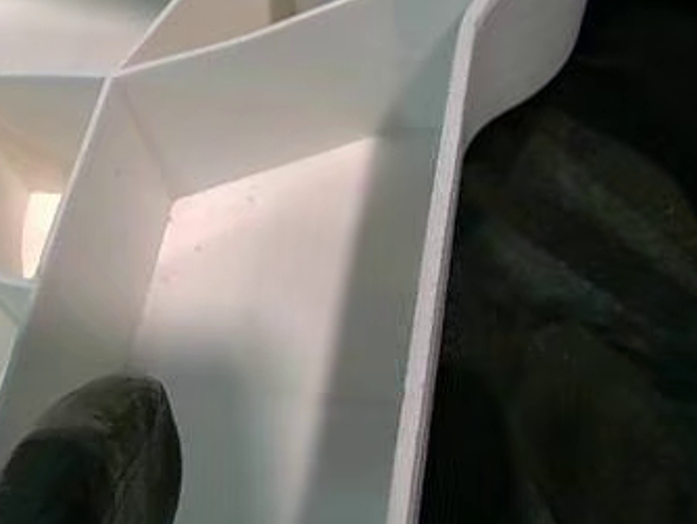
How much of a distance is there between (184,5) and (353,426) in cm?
8.3

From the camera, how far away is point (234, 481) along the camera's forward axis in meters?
0.139

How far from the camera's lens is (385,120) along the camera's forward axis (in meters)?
0.169

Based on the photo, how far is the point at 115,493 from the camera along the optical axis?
0.071 m

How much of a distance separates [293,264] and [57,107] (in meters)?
0.052

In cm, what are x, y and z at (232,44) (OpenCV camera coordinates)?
(-2.0, -3.8, 14.7)

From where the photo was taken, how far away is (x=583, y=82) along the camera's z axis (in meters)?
0.166

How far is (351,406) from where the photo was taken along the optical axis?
14.3 centimetres

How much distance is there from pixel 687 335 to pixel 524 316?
0.082 ft

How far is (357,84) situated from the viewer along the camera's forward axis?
0.160m

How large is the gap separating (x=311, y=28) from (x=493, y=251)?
50 millimetres

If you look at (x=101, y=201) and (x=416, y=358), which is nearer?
(x=416, y=358)

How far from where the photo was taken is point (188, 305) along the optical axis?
162 millimetres

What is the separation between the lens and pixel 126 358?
153 mm

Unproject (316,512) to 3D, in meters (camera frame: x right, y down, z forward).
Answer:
(-0.005, 0.039, 0.132)

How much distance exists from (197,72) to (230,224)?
3.3cm

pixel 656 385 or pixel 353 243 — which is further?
pixel 353 243

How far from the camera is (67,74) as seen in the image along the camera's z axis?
142 millimetres

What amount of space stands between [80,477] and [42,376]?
0.054 m

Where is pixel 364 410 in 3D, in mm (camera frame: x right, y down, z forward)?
(2, 25, 142)
